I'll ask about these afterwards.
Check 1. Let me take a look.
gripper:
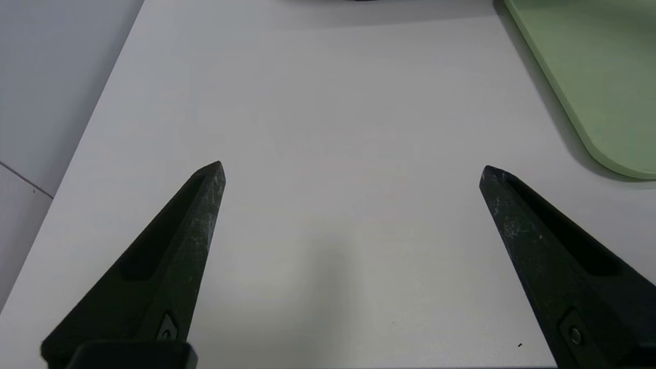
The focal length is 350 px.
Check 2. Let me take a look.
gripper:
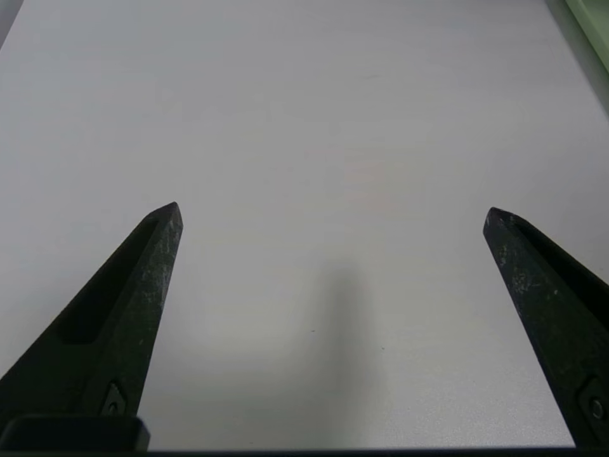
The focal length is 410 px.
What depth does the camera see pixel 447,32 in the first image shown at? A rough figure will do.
~14 in.

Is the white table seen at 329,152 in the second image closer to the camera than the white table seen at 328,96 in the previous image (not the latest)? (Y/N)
Y.

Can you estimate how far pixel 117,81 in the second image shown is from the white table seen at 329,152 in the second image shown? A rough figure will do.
~6 in.

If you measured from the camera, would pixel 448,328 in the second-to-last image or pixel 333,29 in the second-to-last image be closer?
Pixel 448,328 in the second-to-last image.

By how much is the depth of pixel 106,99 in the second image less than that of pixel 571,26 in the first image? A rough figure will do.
3 in.

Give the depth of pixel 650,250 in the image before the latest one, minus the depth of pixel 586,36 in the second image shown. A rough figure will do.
-2 in.

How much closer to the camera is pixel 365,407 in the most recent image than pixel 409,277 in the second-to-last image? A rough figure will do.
2 in.

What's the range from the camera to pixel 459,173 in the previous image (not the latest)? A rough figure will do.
~10 in.

